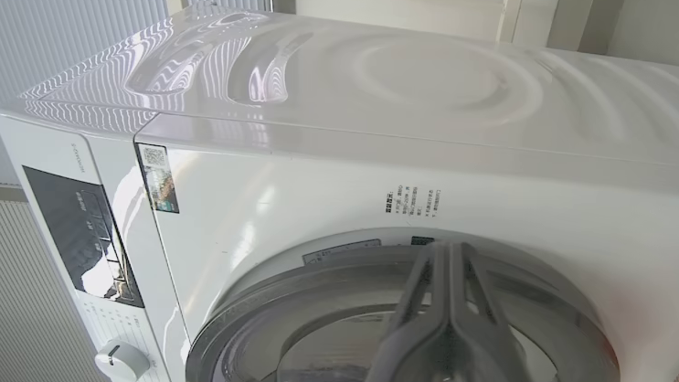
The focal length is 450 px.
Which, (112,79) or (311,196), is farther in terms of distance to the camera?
(112,79)

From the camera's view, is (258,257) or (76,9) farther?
(76,9)

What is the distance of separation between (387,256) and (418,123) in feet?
0.506

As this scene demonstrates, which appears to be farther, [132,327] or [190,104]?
[132,327]

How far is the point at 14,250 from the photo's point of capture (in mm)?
1947

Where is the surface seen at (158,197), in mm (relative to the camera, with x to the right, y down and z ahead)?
(-167, 8, 462)

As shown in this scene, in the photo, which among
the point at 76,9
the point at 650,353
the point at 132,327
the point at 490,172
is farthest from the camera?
the point at 76,9

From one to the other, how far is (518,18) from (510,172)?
111.2 centimetres

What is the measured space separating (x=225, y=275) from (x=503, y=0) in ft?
3.850

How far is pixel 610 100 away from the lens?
56.4cm

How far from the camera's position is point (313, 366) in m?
0.562

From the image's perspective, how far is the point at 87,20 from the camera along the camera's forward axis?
156.3 centimetres

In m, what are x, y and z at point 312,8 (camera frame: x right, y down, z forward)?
(-0.073, -0.539, 1.395)

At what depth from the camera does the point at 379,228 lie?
1.451 ft

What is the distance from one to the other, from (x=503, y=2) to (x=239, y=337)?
46.37 inches

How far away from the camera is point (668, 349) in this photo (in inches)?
17.93

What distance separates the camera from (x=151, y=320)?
0.560 m

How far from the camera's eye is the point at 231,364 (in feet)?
1.693

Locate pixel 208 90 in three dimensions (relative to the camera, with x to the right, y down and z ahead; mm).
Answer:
(-139, -109, 532)

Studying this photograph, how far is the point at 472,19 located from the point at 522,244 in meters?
1.092

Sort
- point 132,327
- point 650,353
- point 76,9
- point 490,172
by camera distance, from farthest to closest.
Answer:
point 76,9
point 132,327
point 650,353
point 490,172

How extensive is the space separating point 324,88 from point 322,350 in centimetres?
31.6

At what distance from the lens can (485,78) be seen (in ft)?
2.038
